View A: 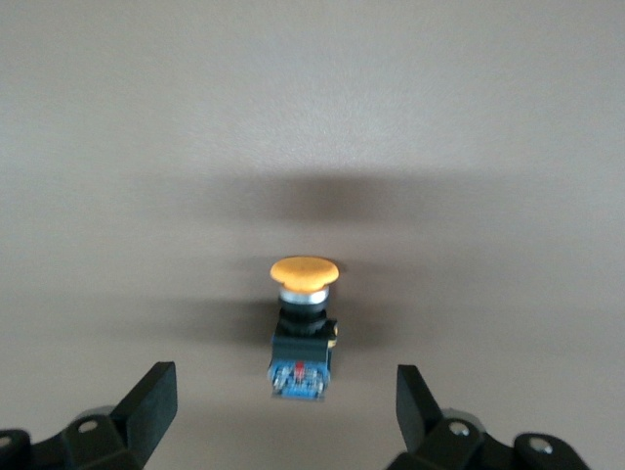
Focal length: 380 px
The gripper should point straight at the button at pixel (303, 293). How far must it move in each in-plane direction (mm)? right by 5; up by 22
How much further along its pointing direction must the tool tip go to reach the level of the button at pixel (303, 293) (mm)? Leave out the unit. 50
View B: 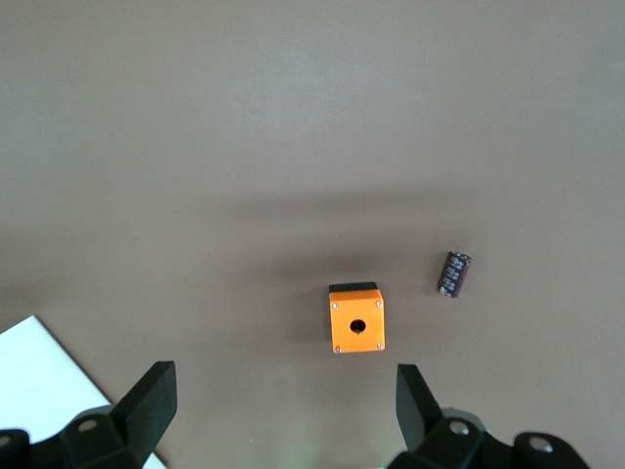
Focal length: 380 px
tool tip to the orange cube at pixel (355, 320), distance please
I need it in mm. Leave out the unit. 362
